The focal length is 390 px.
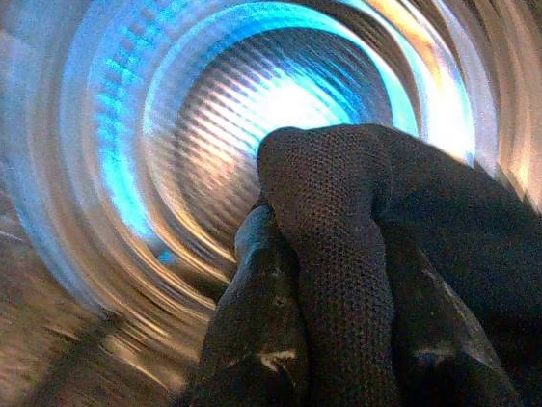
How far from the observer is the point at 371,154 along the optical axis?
7.5cm

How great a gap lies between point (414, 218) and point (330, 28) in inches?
17.58

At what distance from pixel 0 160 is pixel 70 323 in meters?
0.192

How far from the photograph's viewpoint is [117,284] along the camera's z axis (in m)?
0.462

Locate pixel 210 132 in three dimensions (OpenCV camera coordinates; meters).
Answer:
(-0.076, -0.090, 0.499)

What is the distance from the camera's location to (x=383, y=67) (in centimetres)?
46.9

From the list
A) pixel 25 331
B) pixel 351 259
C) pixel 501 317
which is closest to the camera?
pixel 351 259

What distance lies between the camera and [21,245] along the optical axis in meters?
0.431

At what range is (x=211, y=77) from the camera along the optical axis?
0.493 m

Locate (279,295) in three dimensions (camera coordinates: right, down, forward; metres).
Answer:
(0.001, 0.014, 0.061)

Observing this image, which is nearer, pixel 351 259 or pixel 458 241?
pixel 351 259

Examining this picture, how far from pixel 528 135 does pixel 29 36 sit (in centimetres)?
54.9

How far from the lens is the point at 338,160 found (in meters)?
0.071

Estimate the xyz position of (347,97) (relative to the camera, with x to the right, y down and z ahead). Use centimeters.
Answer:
(9.5, -13.1, 48.2)

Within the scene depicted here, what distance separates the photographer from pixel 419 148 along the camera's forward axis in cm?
9.0

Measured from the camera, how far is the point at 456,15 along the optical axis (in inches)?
16.32

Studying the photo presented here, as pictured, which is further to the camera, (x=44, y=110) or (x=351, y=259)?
(x=44, y=110)

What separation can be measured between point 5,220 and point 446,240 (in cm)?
46.9

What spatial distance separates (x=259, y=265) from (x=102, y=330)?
0.441m

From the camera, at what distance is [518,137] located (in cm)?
42.1

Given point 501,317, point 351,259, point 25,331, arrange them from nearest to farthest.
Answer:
point 351,259
point 501,317
point 25,331
